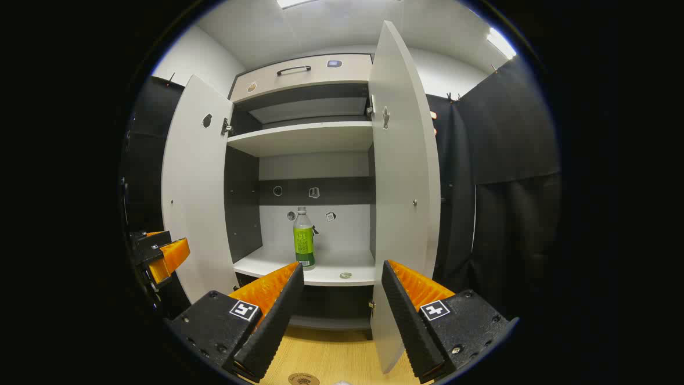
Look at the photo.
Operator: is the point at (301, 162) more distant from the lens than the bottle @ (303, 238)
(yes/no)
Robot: Yes.
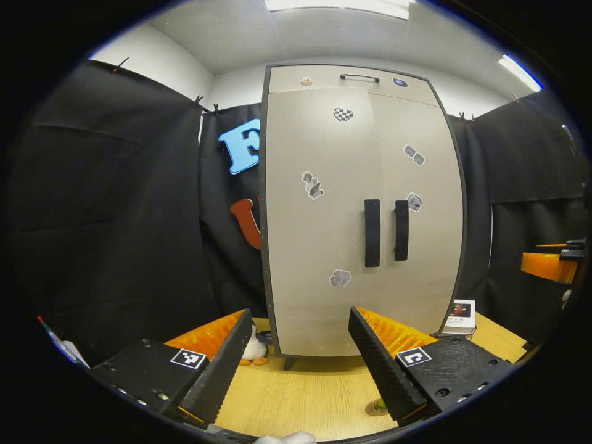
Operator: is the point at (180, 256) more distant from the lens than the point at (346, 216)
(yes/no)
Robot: Yes.
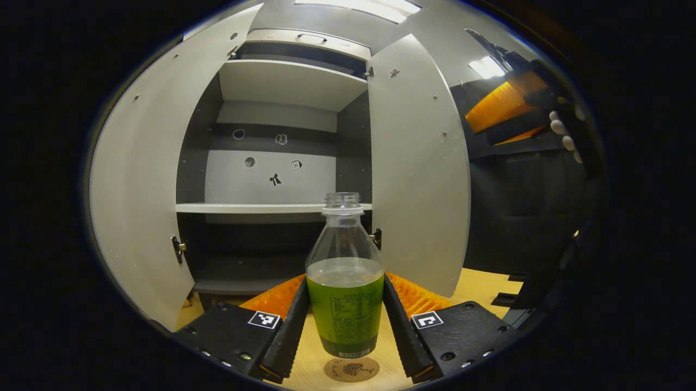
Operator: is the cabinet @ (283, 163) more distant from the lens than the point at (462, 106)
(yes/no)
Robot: No.
